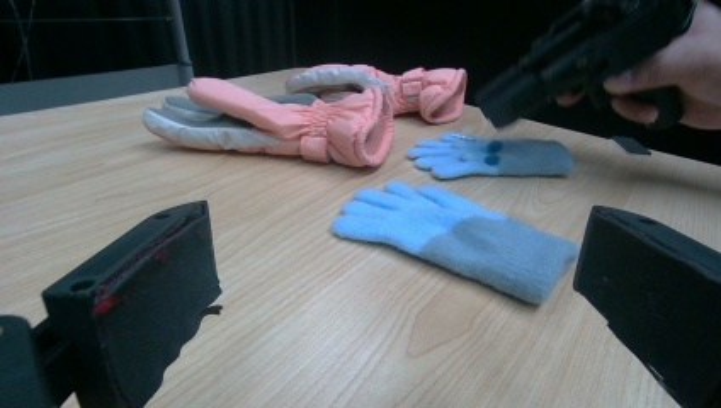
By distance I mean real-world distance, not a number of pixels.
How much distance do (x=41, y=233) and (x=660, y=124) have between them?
1.416 ft

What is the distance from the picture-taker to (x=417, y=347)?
157mm

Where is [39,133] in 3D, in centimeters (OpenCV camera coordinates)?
(-30.0, -6.7, 34.3)

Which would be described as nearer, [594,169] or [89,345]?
[89,345]

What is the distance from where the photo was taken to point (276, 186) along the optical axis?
275 mm

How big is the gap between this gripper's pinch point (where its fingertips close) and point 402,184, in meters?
0.154

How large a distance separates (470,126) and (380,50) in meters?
0.445

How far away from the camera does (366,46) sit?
2.662ft

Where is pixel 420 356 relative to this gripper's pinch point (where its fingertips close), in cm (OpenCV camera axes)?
(1.5, 5.6, 4.0)

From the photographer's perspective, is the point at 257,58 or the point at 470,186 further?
the point at 257,58

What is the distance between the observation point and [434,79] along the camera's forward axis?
1.311ft

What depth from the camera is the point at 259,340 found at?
156 mm

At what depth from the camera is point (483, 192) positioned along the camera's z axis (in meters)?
0.278

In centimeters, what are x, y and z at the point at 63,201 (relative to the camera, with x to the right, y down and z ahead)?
(-19.8, -0.2, 24.4)

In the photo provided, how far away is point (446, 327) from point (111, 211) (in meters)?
0.217

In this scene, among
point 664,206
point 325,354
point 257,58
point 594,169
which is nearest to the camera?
point 325,354

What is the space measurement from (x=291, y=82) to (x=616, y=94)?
0.308 meters

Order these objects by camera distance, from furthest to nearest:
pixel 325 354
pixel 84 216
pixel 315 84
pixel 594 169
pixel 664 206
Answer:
1. pixel 315 84
2. pixel 594 169
3. pixel 664 206
4. pixel 84 216
5. pixel 325 354

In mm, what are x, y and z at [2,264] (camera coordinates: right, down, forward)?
(-185, 31, 189)

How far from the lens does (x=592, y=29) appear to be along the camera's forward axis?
0.263 metres

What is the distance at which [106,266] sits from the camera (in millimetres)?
63

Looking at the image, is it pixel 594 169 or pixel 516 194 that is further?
pixel 594 169

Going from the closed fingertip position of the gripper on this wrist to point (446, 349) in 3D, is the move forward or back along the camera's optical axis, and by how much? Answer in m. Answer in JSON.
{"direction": "forward", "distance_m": 0.043}

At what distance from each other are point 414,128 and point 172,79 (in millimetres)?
1518

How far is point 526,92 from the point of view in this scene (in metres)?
0.265

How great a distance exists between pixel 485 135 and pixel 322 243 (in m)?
0.250

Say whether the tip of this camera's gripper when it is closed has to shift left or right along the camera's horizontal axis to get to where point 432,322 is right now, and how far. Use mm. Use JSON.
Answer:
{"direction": "right", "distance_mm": 23}
